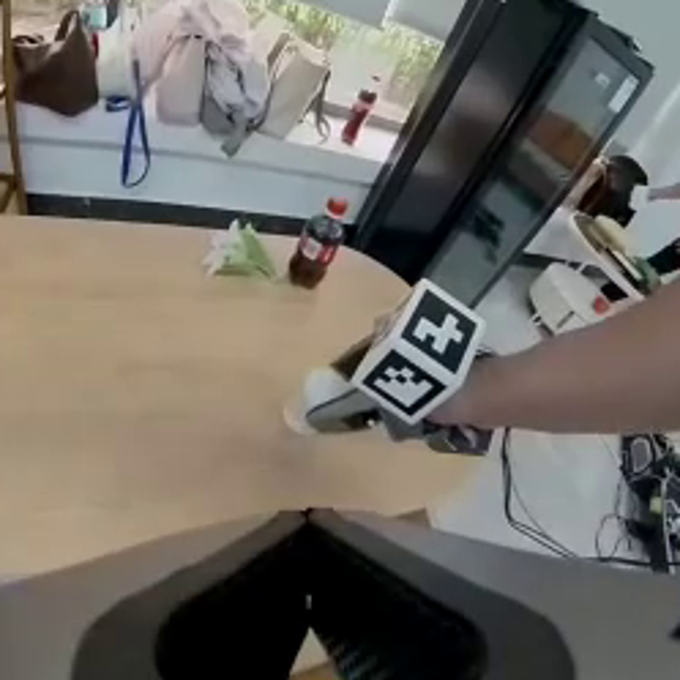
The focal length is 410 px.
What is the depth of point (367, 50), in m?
1.356
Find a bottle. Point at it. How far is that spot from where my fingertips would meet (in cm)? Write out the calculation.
Where the fingertips would meet: at (322, 487), depth ≈ 11.0 cm
Bottle: at (323, 233), depth ≈ 59.5 cm
Ahead = object depth − fingertip depth = 59.5 − 11.0 = 48.5 cm
Right of the fingertips ≈ 3.4 cm
Down from the fingertips ≈ -14.7 cm
Total distance = √(ahead² + right² + down²) = √(48.5² + 3.4² + (-14.7)²) = 50.8 cm
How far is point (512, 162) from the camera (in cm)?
94.8
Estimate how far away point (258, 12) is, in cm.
125.3
